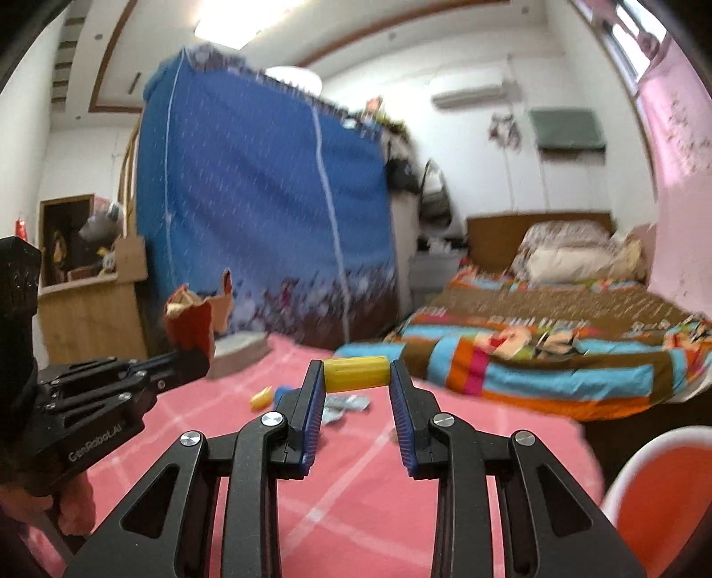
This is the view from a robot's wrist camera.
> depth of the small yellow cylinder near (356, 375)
11.4 cm
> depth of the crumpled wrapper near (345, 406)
27.0 cm
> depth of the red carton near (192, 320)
13.9 cm
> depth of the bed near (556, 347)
50.7 cm
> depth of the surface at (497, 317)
95.8 cm
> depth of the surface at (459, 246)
223.7 cm
